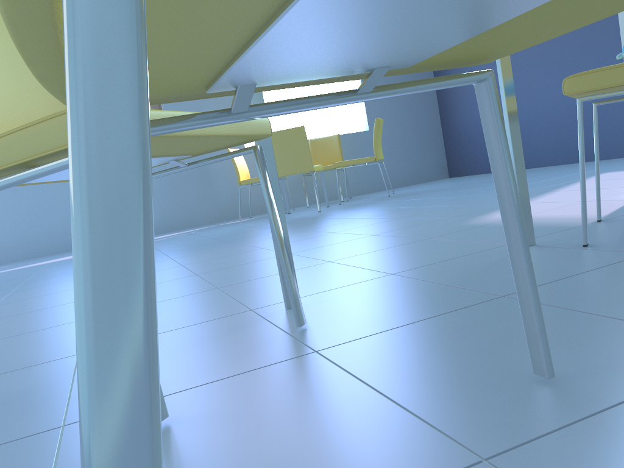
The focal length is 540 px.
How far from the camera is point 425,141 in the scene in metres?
6.46

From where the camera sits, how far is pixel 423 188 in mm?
5155

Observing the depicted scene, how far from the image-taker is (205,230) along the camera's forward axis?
15.0 feet

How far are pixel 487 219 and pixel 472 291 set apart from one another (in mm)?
1072

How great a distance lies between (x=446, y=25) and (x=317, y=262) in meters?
1.37

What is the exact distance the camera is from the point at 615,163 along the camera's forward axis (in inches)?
152

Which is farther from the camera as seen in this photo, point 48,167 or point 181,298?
point 181,298

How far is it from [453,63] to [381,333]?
462 mm

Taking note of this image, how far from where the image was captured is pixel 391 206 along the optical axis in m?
3.56

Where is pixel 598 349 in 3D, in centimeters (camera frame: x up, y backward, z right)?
(-14, -63, 34)

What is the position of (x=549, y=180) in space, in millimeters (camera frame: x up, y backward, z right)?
(330, -3347, 1474)

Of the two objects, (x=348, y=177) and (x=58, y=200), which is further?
(x=348, y=177)

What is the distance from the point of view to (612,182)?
2556 mm

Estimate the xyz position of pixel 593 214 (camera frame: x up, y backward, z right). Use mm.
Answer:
(59, -1664, 868)

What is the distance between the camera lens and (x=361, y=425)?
55 centimetres

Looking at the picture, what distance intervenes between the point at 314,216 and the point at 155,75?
141 inches

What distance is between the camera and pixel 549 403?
53cm

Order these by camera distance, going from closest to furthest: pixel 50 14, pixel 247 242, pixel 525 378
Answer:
pixel 50 14, pixel 525 378, pixel 247 242

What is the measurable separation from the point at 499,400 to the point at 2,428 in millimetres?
635

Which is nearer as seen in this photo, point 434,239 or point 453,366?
point 453,366

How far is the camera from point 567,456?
1.42 ft

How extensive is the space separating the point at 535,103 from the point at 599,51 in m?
0.80

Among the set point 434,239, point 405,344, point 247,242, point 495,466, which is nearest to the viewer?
point 495,466
